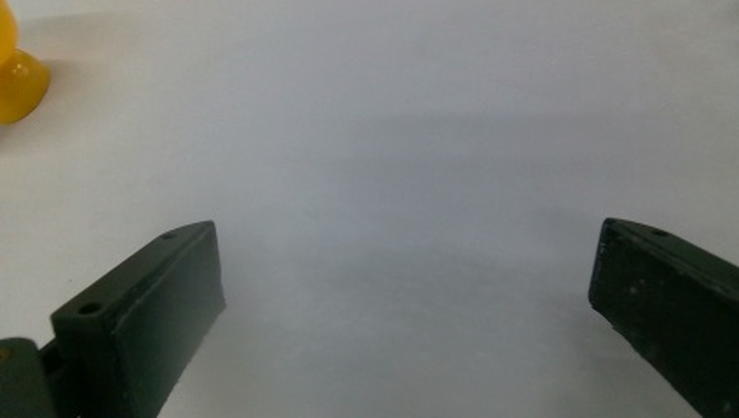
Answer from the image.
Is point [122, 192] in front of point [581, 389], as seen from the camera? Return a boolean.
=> false
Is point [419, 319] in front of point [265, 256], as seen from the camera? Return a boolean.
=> true
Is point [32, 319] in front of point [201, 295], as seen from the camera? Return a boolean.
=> false
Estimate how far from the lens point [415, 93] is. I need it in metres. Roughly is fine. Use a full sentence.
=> The distance between the lens and point [415, 93] is 0.17 metres.
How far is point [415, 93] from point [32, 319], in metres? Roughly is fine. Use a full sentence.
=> The 3D distance between point [415, 93] and point [32, 319] comes to 0.18 metres.
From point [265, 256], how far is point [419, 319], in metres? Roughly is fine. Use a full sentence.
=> Point [419, 319] lies at a distance from point [265, 256] of about 0.06 metres.
